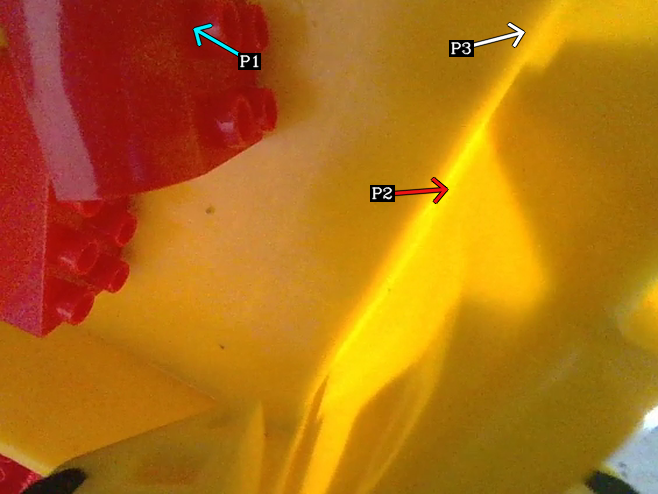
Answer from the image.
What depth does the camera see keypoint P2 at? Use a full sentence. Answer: The z-distance from the camera to keypoint P2 is 105 millimetres.
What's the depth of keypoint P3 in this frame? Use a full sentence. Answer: The image puts keypoint P3 at a depth of 90 millimetres.
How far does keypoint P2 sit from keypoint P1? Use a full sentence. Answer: distance from keypoint P1 to keypoint P2 is roughly 62 millimetres
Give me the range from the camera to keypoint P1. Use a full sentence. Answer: Keypoint P1 is at a depth of 80 millimetres.
